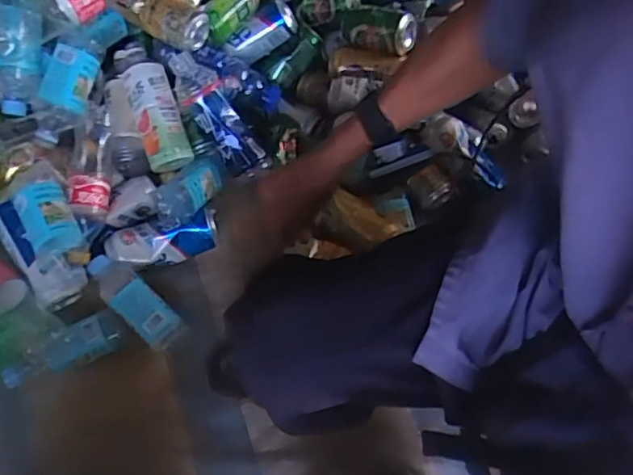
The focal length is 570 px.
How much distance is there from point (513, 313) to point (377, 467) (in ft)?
1.310

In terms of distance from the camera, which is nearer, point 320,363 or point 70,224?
point 320,363

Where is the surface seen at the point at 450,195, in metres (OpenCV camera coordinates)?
(0.220, -0.068, 0.944)

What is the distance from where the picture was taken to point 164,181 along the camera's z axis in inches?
36.66

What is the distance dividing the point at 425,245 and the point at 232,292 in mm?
497

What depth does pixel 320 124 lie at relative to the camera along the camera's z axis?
39.02 inches

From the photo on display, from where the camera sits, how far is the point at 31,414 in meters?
0.814

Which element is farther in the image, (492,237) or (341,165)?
(341,165)

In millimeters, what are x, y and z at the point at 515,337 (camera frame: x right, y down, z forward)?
(159, 80, 460)

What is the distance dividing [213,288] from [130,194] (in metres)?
0.198

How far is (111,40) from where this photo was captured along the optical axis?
944 mm

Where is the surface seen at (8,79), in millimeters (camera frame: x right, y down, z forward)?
(-442, -226, 823)

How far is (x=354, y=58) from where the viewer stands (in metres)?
0.957

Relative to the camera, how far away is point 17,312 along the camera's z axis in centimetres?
81.5

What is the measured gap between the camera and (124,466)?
802 mm

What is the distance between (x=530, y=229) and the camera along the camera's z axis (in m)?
0.468

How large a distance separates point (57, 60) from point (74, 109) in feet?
0.240

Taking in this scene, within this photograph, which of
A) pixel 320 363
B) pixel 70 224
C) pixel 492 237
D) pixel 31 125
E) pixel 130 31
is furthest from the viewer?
pixel 130 31

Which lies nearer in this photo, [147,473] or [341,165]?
[341,165]

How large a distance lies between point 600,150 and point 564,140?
1.9cm

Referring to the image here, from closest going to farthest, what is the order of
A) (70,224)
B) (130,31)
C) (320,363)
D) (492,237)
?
(320,363) → (492,237) → (70,224) → (130,31)

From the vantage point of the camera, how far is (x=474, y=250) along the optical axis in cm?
44.3

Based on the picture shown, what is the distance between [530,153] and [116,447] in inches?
31.29
